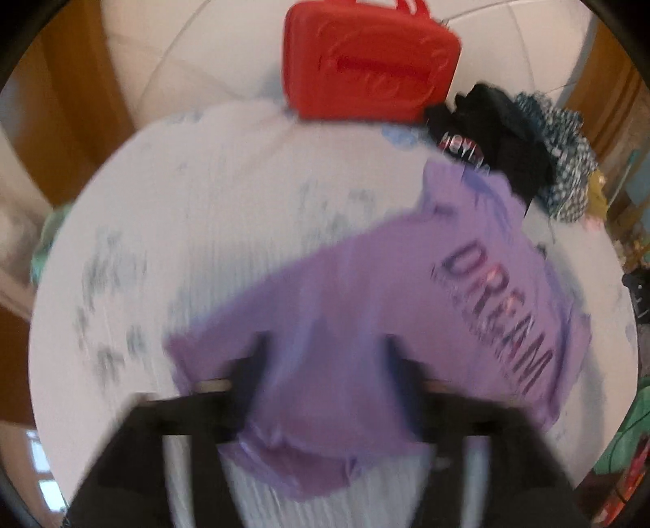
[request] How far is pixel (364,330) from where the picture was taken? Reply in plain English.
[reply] Seen from the camera, pixel (364,330) lies at a depth of 9.0 in.
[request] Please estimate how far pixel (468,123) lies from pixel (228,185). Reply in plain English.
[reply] From pixel (468,123) to pixel (228,185) it is 16.0 in.
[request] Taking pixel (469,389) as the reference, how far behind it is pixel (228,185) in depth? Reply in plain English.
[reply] Behind pixel (469,389), at a greater camera distance, sits pixel (228,185), by 3.6 in.
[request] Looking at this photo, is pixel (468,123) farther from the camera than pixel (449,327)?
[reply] yes
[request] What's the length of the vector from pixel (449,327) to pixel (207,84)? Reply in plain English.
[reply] Pixel (449,327) and pixel (207,84) are 25.2 in apart.
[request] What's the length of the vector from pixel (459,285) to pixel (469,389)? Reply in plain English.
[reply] Straight-line distance, pixel (459,285) to pixel (469,389): 4.6 in.
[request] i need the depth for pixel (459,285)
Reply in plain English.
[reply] The depth of pixel (459,285) is 10.0 in.
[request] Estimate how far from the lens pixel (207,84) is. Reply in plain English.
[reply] From the viewpoint of this photo, pixel (207,84) is 15.7 in away.
